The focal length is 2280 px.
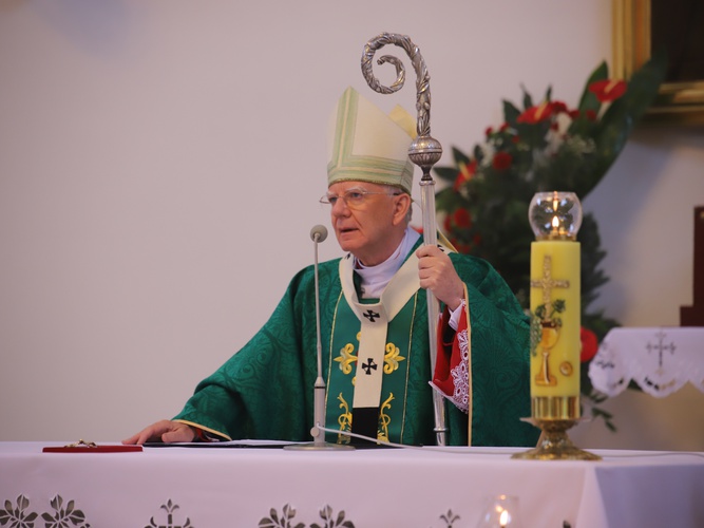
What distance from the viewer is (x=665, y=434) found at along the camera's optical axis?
12.7 metres

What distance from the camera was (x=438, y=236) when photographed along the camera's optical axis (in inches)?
312

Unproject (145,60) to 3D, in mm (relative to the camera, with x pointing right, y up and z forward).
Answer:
(-1323, 1299, 14548)

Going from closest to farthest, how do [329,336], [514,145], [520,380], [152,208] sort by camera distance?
[520,380] → [329,336] → [514,145] → [152,208]

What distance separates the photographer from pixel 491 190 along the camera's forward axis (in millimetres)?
12144

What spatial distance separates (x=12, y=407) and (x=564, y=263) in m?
11.0

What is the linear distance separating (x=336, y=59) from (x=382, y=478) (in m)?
9.70

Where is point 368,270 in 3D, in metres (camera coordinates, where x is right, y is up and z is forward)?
(0.06, -0.02, 7.84)

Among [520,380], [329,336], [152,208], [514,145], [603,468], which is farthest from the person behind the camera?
[152,208]

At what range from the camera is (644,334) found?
1003 cm

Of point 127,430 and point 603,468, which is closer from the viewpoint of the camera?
point 603,468

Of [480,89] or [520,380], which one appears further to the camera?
[480,89]

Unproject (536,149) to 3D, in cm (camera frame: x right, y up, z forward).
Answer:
(99, 61, 1217)

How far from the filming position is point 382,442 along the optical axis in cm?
528

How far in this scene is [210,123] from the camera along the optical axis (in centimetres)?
1432

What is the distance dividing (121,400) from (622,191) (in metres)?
3.61

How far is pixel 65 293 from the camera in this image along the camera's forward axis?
14.7 m

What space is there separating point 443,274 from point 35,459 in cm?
169

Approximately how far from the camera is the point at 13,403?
14818 millimetres

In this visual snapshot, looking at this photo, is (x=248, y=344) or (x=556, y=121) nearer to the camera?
(x=248, y=344)

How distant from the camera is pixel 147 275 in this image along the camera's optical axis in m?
14.5

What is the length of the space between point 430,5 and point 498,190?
185 centimetres

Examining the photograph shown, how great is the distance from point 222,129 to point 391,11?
138cm
